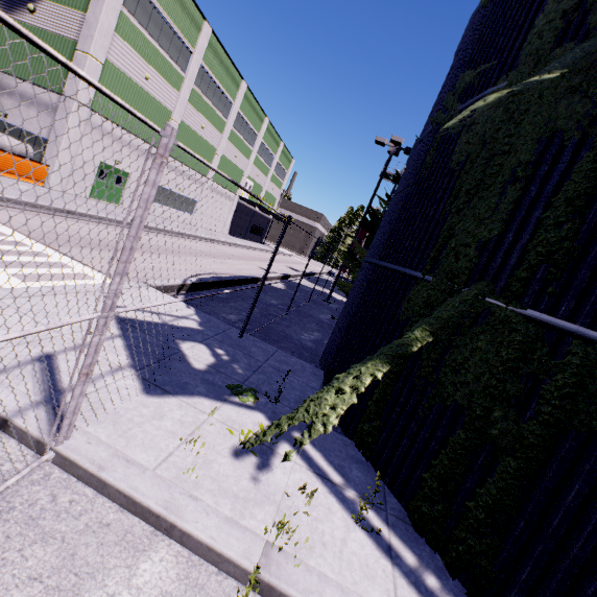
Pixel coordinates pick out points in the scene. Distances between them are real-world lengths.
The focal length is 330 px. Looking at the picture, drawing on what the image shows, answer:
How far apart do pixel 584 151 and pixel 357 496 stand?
4700mm

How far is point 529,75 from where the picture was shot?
4.46 m

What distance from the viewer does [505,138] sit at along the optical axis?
4512mm

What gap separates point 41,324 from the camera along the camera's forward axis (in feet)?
15.9

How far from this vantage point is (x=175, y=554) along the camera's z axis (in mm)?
2774

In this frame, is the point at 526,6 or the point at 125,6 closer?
the point at 526,6

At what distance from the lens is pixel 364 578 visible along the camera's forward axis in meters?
3.14

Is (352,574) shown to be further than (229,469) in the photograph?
No

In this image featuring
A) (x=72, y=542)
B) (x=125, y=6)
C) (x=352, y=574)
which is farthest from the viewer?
(x=125, y=6)

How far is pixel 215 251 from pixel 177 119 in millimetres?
11561

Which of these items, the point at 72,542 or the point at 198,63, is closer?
the point at 72,542

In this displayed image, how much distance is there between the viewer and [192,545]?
9.32ft

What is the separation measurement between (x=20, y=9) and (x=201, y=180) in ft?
54.4

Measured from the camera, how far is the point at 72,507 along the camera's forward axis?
9.07 ft

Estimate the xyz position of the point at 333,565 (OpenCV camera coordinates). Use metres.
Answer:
(0.31, 2.41, 3.14)

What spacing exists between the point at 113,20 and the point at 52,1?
363 centimetres

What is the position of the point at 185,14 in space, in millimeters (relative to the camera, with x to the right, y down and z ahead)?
(-7802, -19559, 22007)

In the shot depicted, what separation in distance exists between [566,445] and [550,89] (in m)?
4.04

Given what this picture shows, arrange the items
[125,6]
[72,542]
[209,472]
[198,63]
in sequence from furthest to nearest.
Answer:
1. [198,63]
2. [125,6]
3. [209,472]
4. [72,542]

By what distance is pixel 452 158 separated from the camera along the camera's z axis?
5571 mm

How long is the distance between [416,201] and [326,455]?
4.69 meters

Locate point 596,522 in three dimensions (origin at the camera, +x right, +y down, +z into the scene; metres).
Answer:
(2.48, 1.86, 2.92)

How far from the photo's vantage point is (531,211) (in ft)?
13.0
